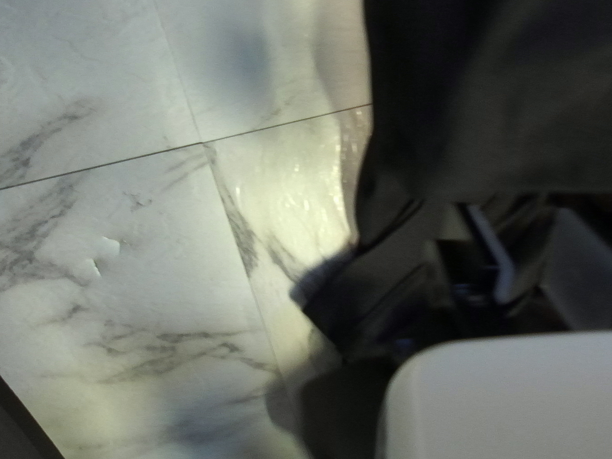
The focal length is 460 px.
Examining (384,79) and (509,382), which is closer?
(509,382)

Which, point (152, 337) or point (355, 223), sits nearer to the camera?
point (355, 223)

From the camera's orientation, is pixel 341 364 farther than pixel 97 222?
No

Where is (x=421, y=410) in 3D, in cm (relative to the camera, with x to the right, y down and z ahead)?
(1.7, 2.7, 6.6)

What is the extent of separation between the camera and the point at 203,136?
21.6 centimetres

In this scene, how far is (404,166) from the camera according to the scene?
0.664ft

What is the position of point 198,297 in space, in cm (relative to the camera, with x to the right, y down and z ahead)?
(-5.9, 3.8, 25.8)

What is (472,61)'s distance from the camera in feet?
0.57

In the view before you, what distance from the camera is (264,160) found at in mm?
224

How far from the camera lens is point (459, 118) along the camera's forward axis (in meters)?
0.18

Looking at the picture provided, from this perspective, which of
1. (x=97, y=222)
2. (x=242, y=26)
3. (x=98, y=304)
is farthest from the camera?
(x=98, y=304)

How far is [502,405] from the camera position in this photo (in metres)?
0.07

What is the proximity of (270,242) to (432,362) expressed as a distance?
177 millimetres

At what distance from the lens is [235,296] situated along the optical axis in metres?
0.26

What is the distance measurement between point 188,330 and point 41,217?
97mm

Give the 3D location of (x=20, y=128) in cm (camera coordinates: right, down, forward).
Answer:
(-12.5, -4.4, 20.8)

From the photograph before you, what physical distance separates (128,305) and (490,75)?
212 mm

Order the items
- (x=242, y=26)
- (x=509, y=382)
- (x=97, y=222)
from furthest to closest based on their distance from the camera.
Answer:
(x=97, y=222) > (x=242, y=26) > (x=509, y=382)

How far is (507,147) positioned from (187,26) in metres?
0.14

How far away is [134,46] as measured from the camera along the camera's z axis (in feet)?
0.64

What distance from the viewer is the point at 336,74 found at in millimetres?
207

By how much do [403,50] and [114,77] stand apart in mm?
122

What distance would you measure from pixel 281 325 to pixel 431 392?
0.683ft
